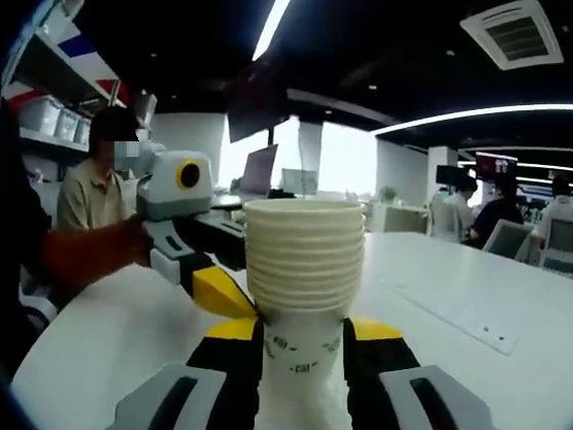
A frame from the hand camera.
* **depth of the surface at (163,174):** 17.8 cm
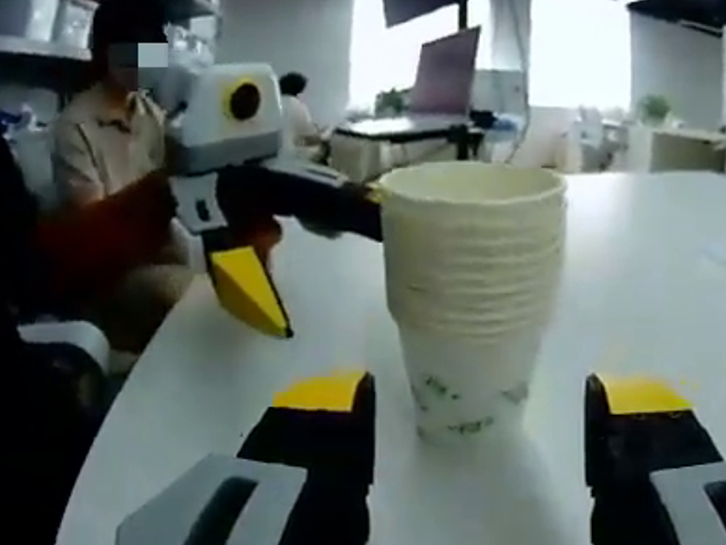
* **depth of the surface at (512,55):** 431.0 cm
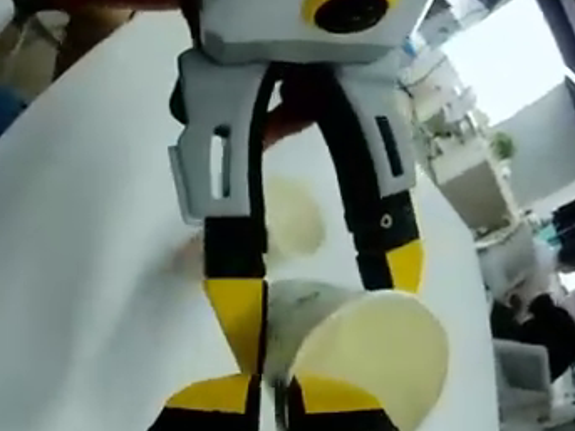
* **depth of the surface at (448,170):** 380.9 cm
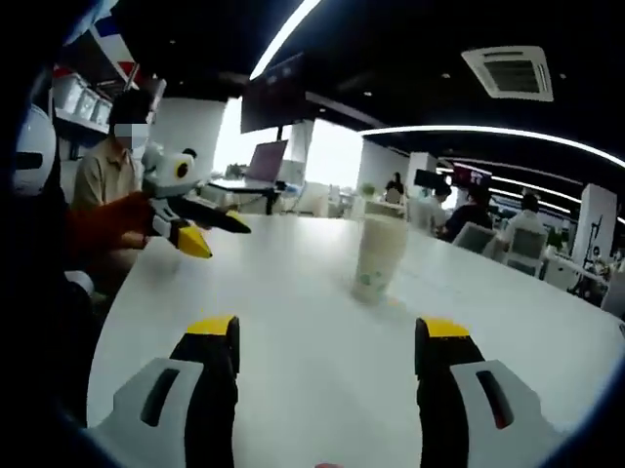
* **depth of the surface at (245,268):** 35.6 cm
